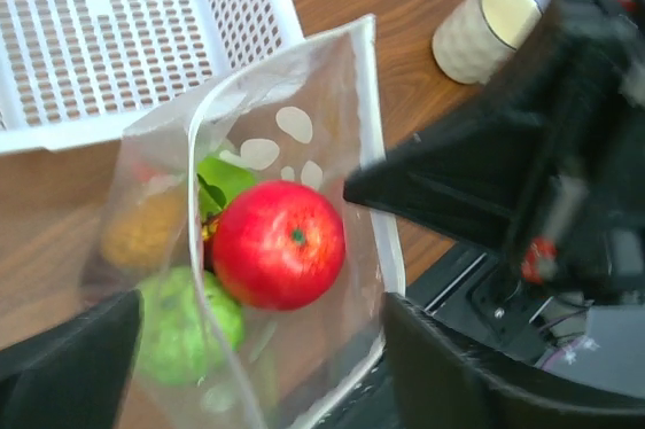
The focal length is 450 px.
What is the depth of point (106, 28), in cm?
40.6
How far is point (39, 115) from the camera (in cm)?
37.3
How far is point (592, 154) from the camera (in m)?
0.156
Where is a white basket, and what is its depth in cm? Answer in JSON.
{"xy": [44, 47], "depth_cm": 38.4}
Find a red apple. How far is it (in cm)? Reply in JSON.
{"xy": [279, 236], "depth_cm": 23.6}
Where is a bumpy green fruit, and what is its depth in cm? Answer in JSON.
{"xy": [179, 351], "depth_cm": 24.8}
